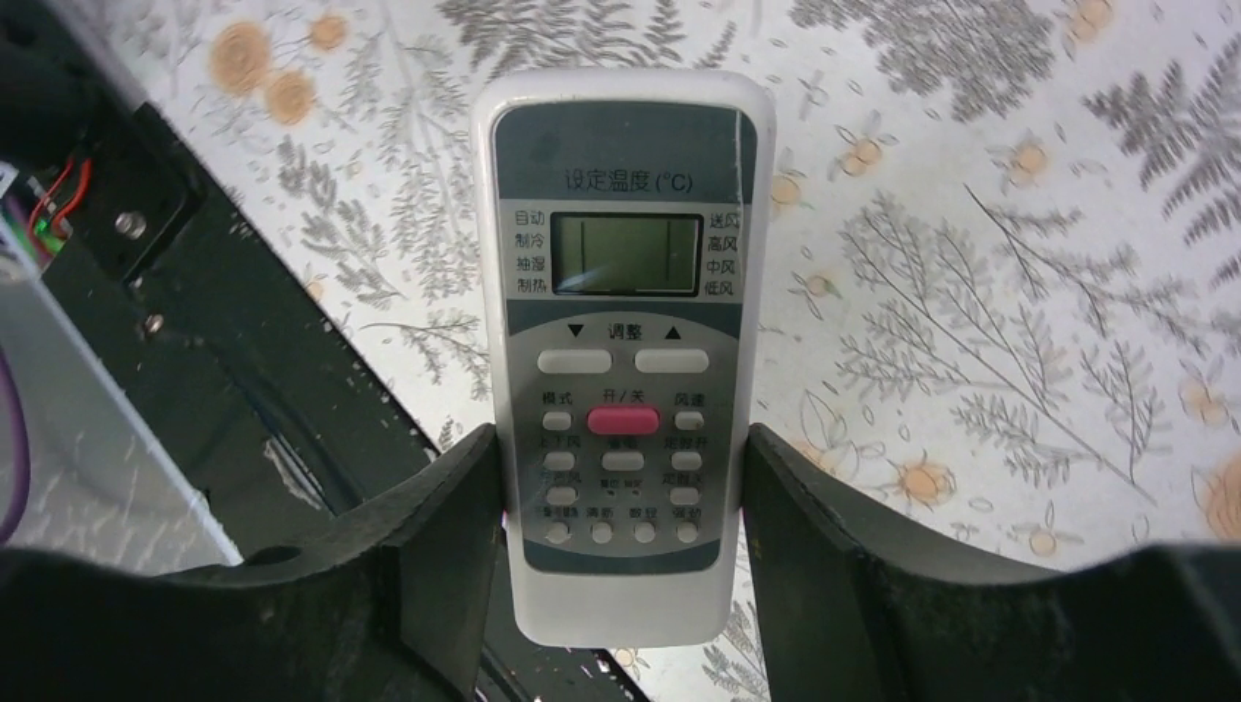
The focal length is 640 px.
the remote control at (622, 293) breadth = 51mm
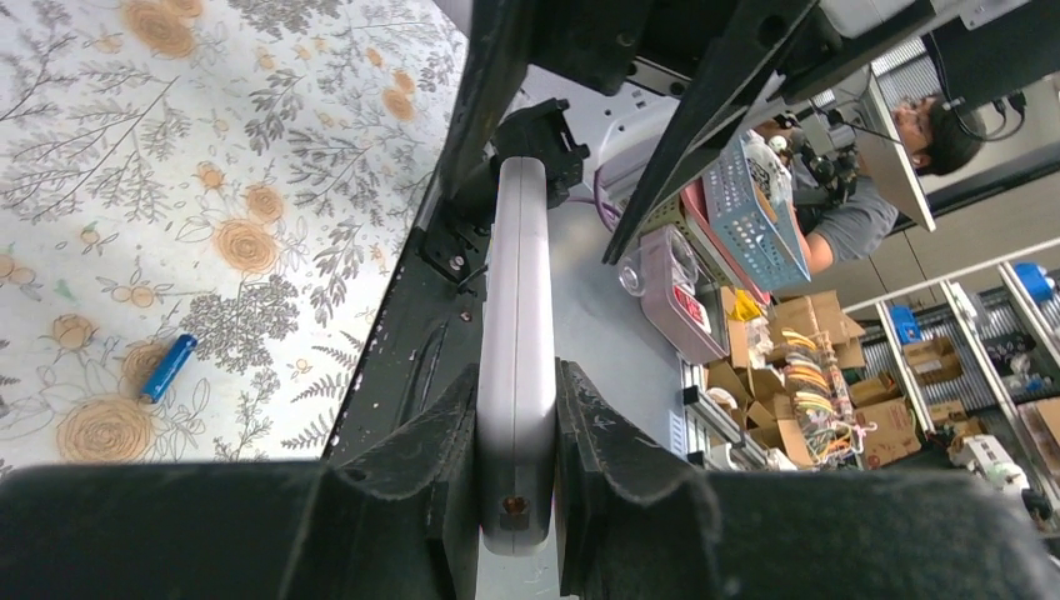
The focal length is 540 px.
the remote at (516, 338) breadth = 16mm
